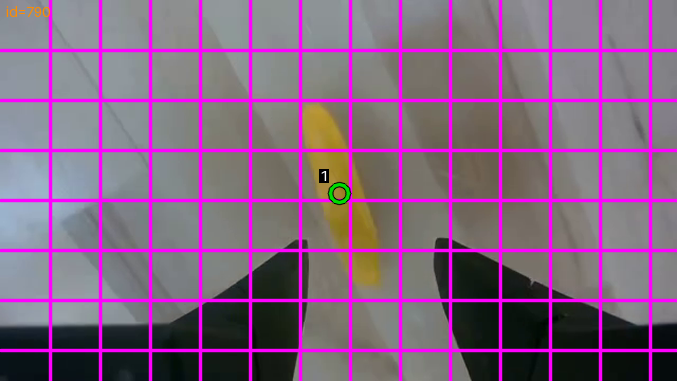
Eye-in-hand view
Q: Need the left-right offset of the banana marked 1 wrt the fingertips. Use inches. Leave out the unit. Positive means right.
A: -0.4
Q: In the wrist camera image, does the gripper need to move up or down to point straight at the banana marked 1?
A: up
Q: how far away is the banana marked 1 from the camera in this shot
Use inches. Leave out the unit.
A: 4.4
